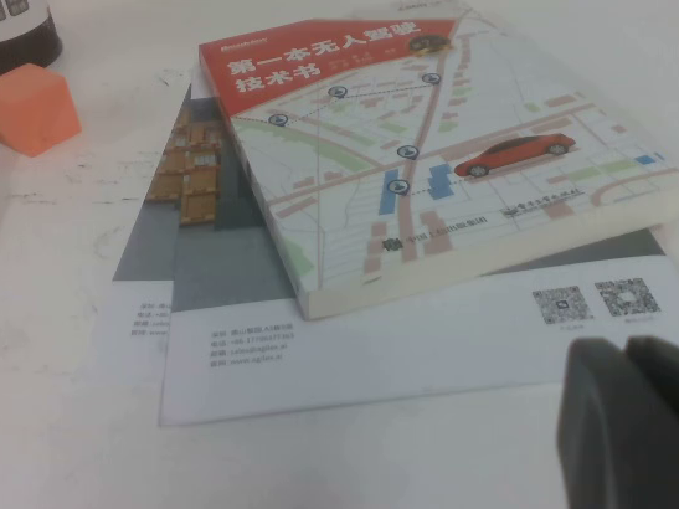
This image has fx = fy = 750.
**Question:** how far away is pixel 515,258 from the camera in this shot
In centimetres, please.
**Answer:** 31.9 cm

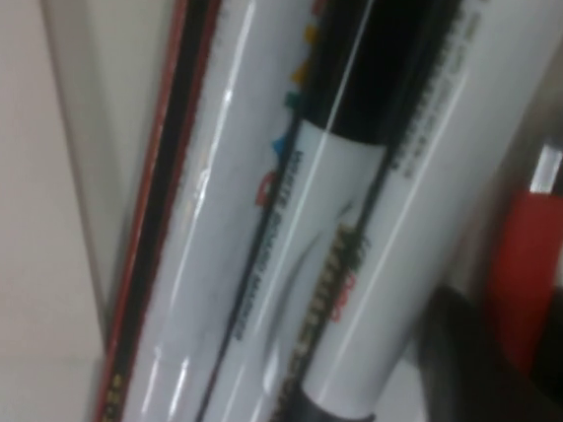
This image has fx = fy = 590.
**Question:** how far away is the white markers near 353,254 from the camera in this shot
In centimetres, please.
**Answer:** 9.8 cm

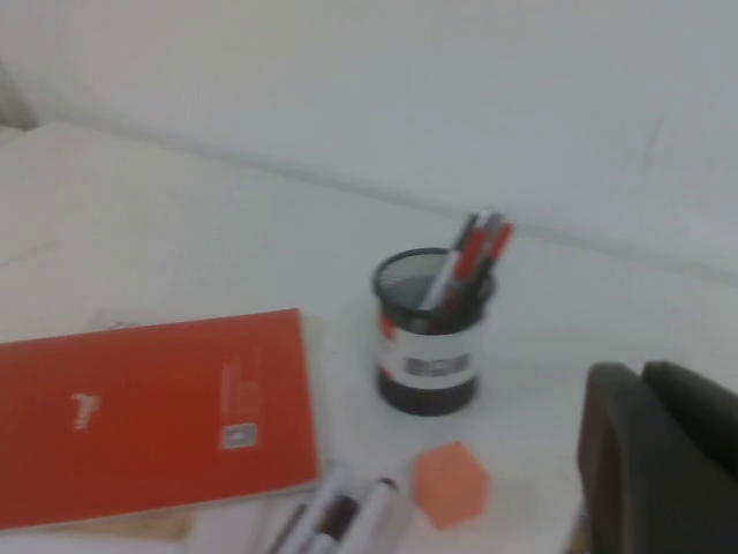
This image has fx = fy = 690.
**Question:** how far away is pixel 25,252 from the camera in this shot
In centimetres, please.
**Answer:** 77.7 cm

